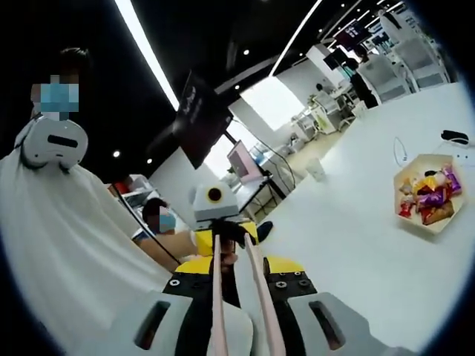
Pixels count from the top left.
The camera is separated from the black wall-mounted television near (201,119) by 73 centimetres.
